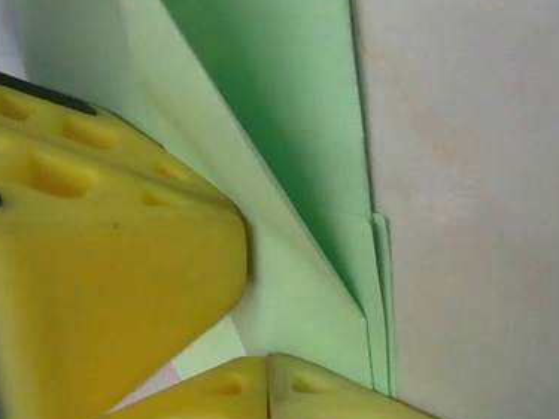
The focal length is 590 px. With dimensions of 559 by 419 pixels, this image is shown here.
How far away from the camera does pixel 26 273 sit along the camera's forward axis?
0.061 meters

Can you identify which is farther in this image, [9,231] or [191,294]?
[191,294]

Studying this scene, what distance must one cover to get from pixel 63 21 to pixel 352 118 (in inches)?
2.90

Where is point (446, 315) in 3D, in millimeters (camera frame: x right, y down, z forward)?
(19, 12, 68)

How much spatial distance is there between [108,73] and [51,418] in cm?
6.2

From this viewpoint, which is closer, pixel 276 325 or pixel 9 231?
pixel 9 231

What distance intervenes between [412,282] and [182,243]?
0.096ft

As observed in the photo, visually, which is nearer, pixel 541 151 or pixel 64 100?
pixel 541 151

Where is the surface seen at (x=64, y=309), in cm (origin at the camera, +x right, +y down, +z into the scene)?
(-2.4, 1.1, 6.6)

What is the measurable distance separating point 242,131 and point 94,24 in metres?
0.044

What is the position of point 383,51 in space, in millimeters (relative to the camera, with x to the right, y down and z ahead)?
(11, -17, 62)

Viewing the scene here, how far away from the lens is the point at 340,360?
0.083m

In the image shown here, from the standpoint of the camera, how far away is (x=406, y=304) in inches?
2.81

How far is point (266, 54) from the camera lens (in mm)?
74

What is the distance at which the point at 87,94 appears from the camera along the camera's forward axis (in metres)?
0.116

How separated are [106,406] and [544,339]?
0.172 feet

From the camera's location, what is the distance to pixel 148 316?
7.5 centimetres

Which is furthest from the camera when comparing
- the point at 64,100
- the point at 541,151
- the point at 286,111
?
the point at 64,100

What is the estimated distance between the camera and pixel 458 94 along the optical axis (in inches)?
2.27

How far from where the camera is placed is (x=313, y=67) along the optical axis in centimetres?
6.9

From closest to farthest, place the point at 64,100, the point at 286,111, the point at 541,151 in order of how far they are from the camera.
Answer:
the point at 541,151 → the point at 286,111 → the point at 64,100

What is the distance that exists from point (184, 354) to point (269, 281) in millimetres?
38

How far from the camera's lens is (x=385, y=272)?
0.072 meters
